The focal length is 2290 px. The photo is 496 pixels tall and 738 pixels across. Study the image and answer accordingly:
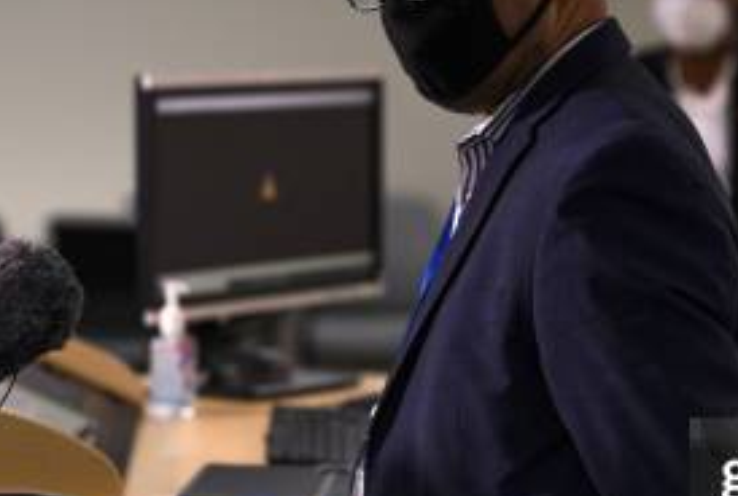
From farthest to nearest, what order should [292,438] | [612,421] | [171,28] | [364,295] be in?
[171,28] > [364,295] > [292,438] > [612,421]

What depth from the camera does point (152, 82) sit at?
146 inches

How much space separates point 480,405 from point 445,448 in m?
0.05

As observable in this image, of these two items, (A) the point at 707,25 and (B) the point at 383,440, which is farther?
(A) the point at 707,25

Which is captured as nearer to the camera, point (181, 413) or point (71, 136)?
point (181, 413)

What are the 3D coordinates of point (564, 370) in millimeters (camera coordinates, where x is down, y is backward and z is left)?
(94, -1741, -149)

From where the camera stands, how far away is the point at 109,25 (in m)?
7.34

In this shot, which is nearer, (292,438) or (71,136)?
(292,438)

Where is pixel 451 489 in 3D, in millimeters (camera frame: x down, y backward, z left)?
(193, -1832, -66)

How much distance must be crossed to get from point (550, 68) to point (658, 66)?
2.33m

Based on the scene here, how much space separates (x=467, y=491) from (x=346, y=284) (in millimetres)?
2192

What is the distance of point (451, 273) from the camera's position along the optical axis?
189cm

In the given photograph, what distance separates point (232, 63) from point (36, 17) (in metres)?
0.63

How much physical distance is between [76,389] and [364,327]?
357 cm

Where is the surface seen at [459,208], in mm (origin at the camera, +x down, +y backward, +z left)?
(-34, -2005, -79)

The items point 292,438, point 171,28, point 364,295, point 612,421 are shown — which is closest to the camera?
point 612,421

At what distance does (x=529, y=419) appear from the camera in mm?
1799

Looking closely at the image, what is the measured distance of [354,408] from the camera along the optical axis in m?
3.35

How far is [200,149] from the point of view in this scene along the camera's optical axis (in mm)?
3792

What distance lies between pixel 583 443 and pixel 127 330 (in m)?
5.13

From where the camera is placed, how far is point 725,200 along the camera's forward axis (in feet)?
6.04

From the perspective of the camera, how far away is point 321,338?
673cm

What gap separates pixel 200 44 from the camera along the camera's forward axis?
24.1ft
